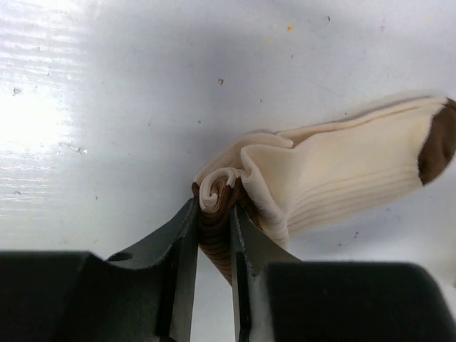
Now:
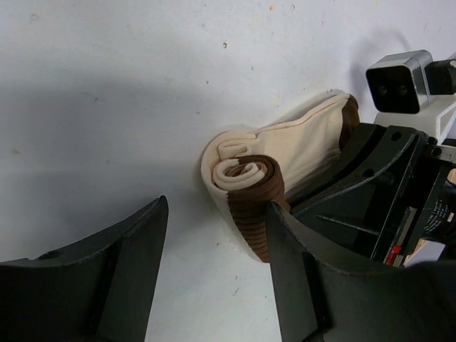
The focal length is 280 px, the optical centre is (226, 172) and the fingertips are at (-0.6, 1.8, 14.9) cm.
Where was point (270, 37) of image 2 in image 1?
[289, 62]
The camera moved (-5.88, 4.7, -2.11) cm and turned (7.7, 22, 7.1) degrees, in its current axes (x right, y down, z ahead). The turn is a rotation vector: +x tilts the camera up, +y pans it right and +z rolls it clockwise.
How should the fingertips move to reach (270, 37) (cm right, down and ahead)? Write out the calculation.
Match in image 1: (289, 62)
Lens distortion: small
Without the rotation = (289, 62) rotated by (-7.7, -22, -7.1) degrees = (169, 104)
Disparity in x = 169 - 270 = -101 px
Pixels from centre = 169 - 226 = -57 px
Depth = (focal length * move right - pixels from centre * move ahead) / disparity = (280 * (-5.88) - (-57) * (-2.11)) / (-101) = (-1646.4 - 120.27) / (-101) = -1766.67 / (-101) = 17.5 cm
Right of the camera ~ 2.7 cm
Down from the camera ~ -8.6 cm
Offset = (right, down, depth) - fingertips = (2.7, -8.6, 17.5) - (-0.6, 1.8, 14.9) = (3.3, -10.4, 2.6) cm
Between the fingers? no
